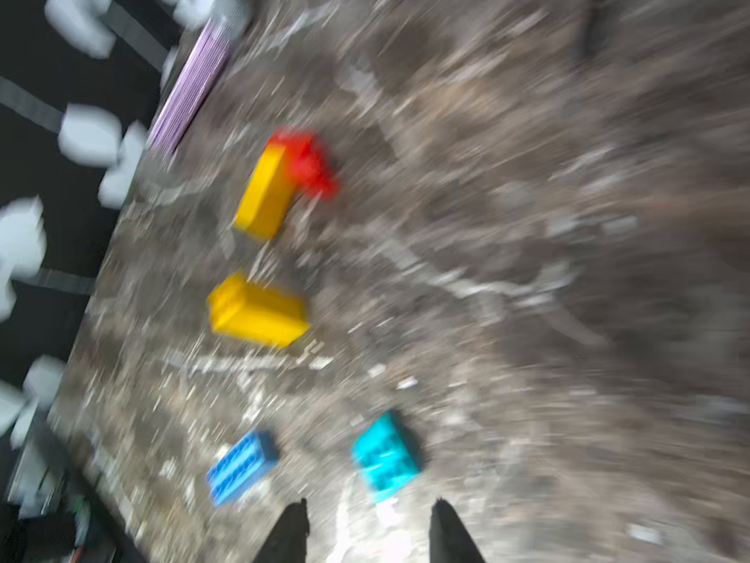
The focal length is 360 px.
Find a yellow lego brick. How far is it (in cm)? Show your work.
Pixel: (255, 314)
Edges: (208, 298), (306, 321)
Apparent size = √((306 - 208)² + (321 - 298)²) = 101 px
True size ≈ 8.5 cm
Distance = focal length · true size / apparent size = 360 · 8.5 / 101 = 30.3 cm
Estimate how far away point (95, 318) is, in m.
0.60
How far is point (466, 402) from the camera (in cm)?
24.1
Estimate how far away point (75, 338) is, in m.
0.68
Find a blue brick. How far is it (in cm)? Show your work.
Pixel: (251, 457)
Edges: (210, 493), (271, 440)
Apparent size = √((271 - 210)² + (493 - 440)²) = 81 px
True size ≈ 7.1 cm
Distance = focal length · true size / apparent size = 360 · 7.1 / 81 = 31.6 cm
